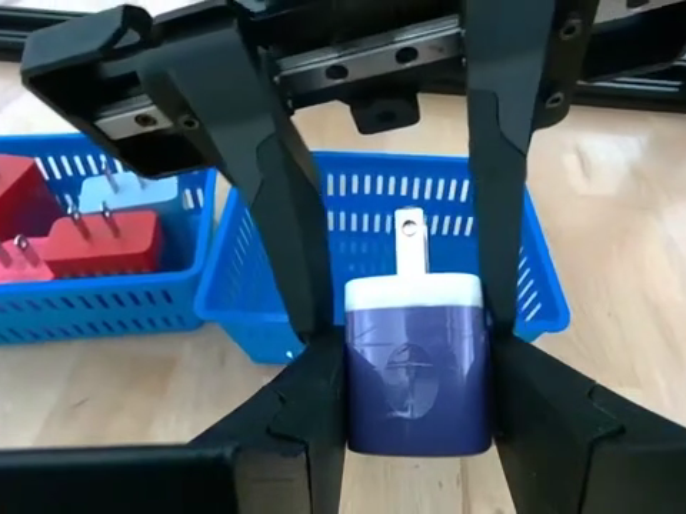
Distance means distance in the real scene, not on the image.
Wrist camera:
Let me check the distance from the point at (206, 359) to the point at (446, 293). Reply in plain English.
A string stretched from the point at (206, 359) to the point at (446, 293) would measure 17.6 centimetres.
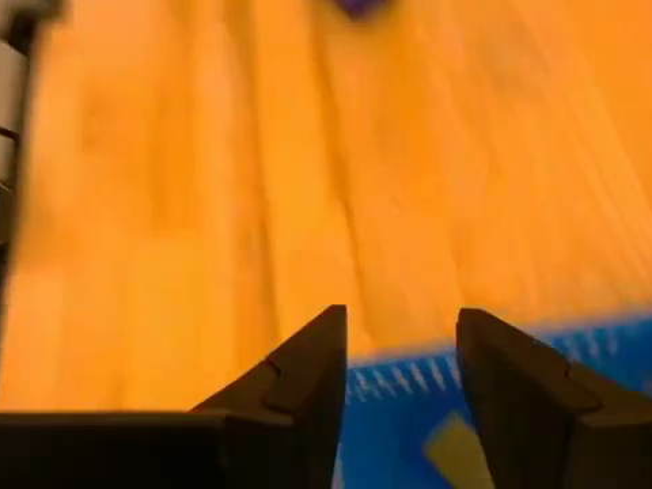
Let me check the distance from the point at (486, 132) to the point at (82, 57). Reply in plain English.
A string stretched from the point at (486, 132) to the point at (82, 57) would measure 31.0 centimetres.
